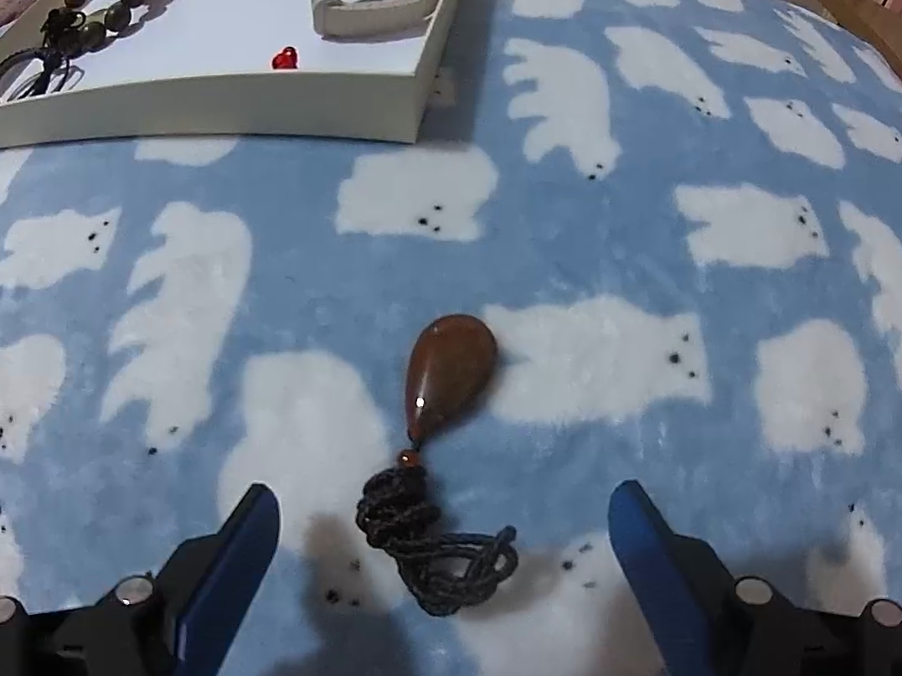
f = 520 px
Query: Length of the brown teardrop pendant?
Result: 43 millimetres
Query: Edge to edge, how wide is the brown teardrop pendant?
Result: 23 millimetres
Query: Depth estimate for the brown teardrop pendant, please.
Result: 146 millimetres
